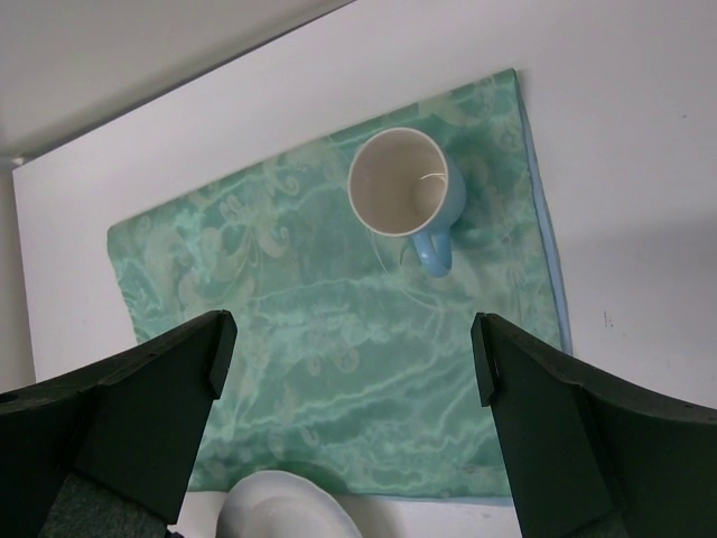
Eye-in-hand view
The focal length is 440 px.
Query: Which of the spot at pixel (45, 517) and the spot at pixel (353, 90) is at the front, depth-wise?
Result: the spot at pixel (45, 517)
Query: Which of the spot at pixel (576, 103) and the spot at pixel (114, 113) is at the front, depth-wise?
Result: the spot at pixel (576, 103)
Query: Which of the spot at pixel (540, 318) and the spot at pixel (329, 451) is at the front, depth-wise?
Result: the spot at pixel (540, 318)
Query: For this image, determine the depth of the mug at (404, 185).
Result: 16.3 inches
